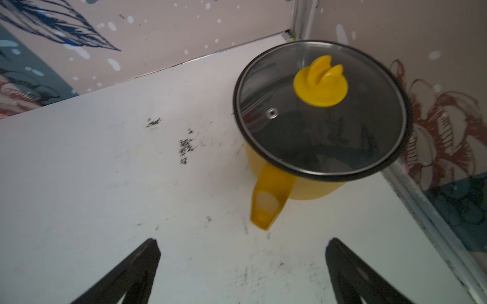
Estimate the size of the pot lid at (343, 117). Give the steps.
Real size: about 17.2 cm
Edge pixels: (236, 85), (409, 137)
Size in the image = sqrt((409 - 236)^2 + (137 - 85)^2) = 181 px
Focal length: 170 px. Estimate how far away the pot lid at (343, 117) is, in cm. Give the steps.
Distance = focal length * real size / size in the image = 170 * 17.2 / 181 = 16.2 cm
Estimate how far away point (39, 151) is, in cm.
32.6
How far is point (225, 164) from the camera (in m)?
0.287
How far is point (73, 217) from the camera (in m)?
0.266
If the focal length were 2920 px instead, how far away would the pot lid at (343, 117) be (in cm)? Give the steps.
Distance = focal length * real size / size in the image = 2920 * 17.2 / 181 = 277.5 cm
